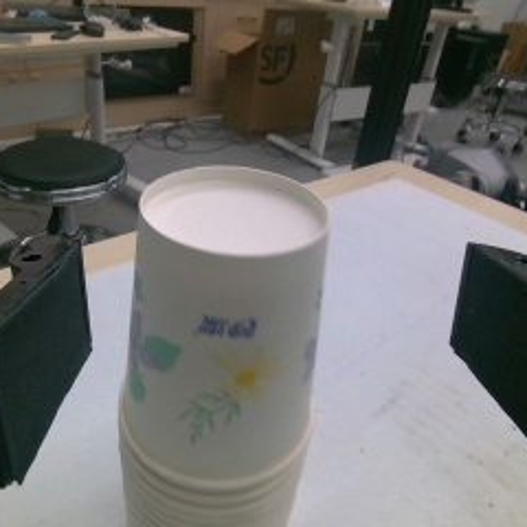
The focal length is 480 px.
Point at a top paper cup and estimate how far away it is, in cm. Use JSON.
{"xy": [231, 319], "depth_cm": 12.0}
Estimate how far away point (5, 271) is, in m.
0.443
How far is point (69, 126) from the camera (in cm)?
238.8
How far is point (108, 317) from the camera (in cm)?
37.2
